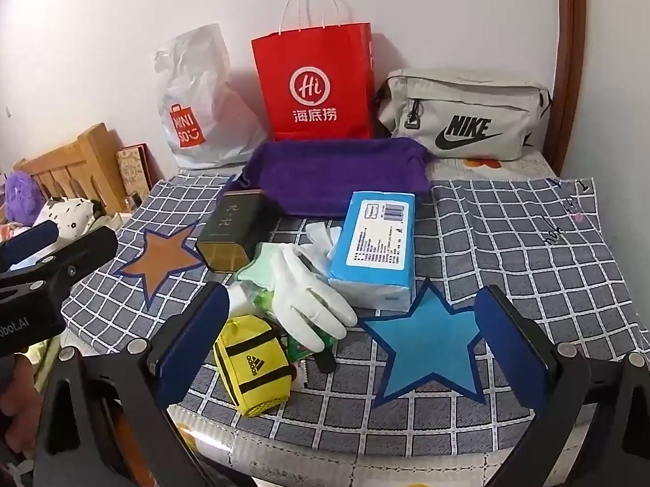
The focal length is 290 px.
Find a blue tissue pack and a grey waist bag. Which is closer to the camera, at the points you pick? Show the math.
Blue tissue pack: pixel (373, 258), depth ~ 31.9 cm
Grey waist bag: pixel (458, 113), depth ~ 53.1 cm
Comparison: 31.9 < 53.1
Closer to the camera: blue tissue pack
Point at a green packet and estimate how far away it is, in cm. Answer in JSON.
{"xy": [297, 352], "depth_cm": 27.9}
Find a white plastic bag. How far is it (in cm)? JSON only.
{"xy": [210, 126], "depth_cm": 54.5}
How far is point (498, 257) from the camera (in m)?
0.36
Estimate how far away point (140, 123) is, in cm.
77.5
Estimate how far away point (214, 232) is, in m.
0.37
